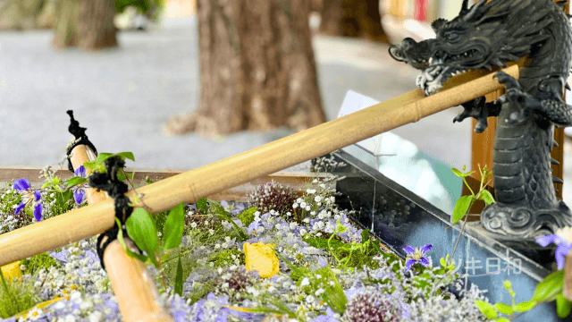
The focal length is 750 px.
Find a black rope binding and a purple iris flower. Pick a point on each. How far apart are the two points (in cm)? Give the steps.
Black rope binding: pixel (118, 199), depth: about 116.0 cm
Purple iris flower: pixel (29, 198), depth: about 144.0 cm
Difference in the image plane: about 23.3 cm
Depth difference = 144.0 - 116.0 = 28.0 cm
Distance = sqrt(difference in the image plane^2 + depth difference^2) = sqrt(23.3^2 + 28.0^2) = 36.4 cm
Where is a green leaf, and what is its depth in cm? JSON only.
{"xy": [143, 233], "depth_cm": 115.1}
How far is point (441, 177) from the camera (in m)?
1.49
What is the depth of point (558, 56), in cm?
117.3
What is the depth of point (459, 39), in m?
1.18
